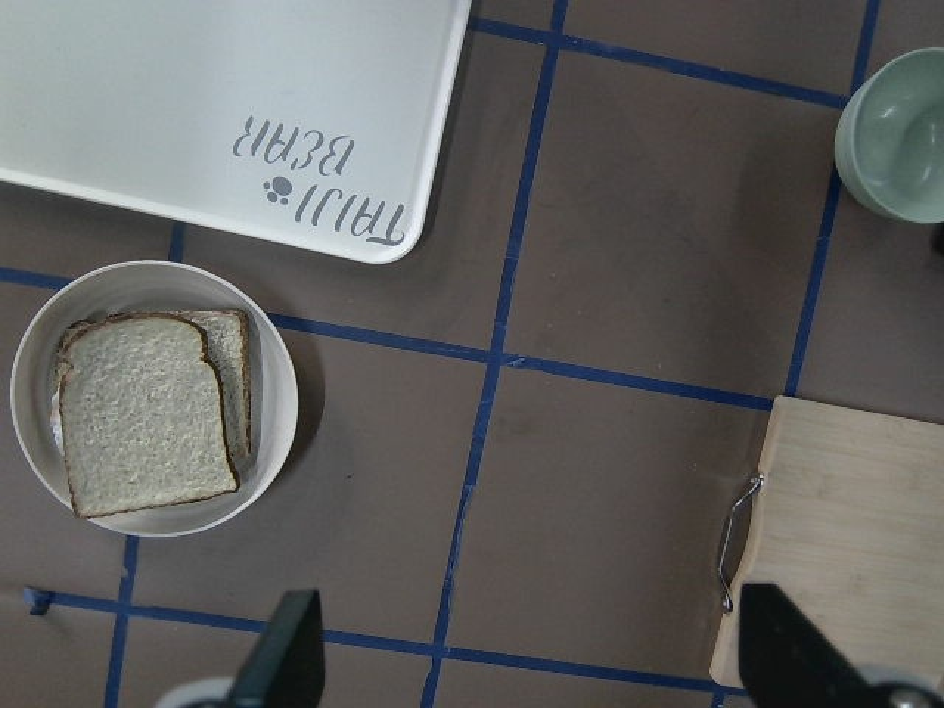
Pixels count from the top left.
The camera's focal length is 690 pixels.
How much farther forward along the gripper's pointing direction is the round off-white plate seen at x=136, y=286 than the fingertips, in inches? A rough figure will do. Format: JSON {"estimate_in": 13}
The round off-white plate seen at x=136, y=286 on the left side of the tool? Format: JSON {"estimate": true}
